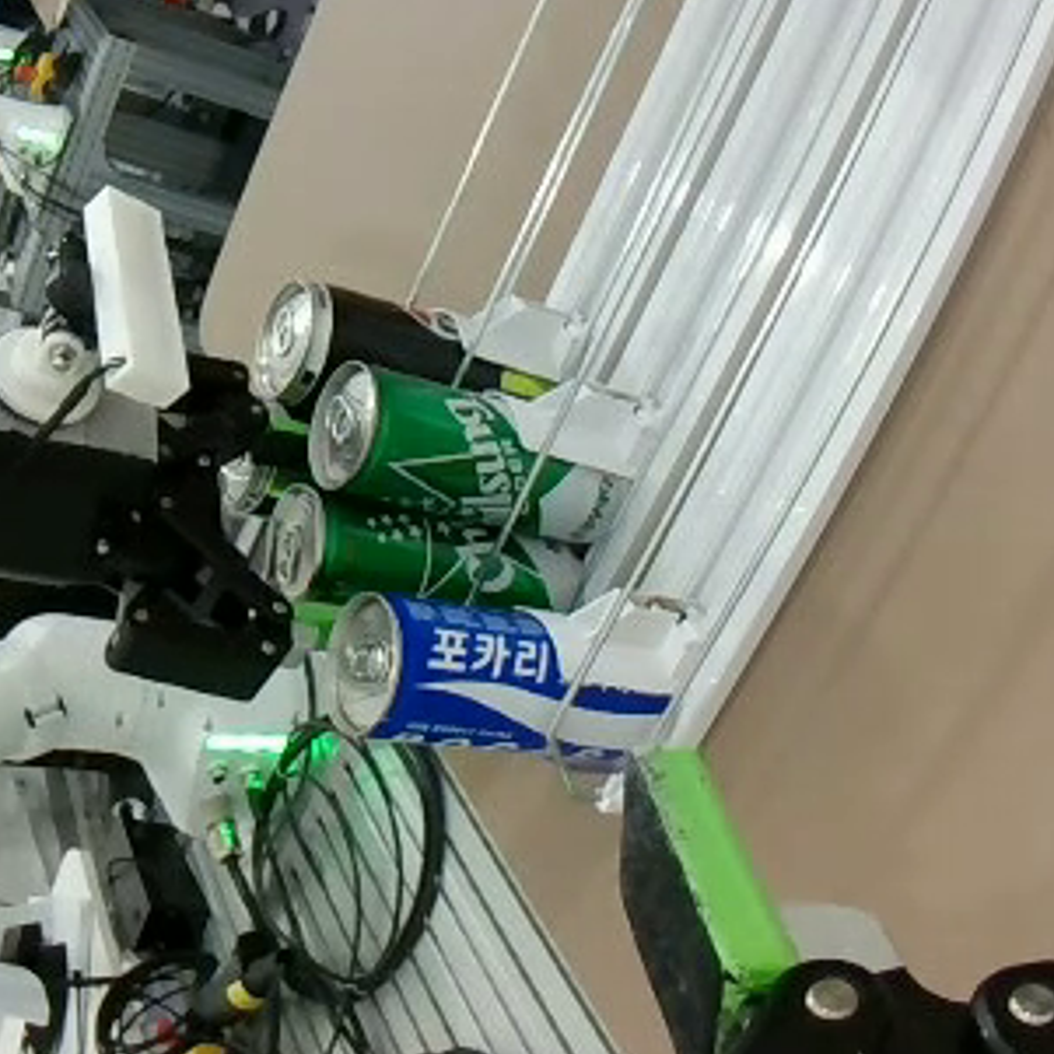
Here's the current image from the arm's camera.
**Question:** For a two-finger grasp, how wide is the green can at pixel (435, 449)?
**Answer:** 0.050 meters

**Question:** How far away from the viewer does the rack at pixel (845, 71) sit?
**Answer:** 0.473 meters

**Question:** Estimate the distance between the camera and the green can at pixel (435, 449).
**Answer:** 0.491 meters

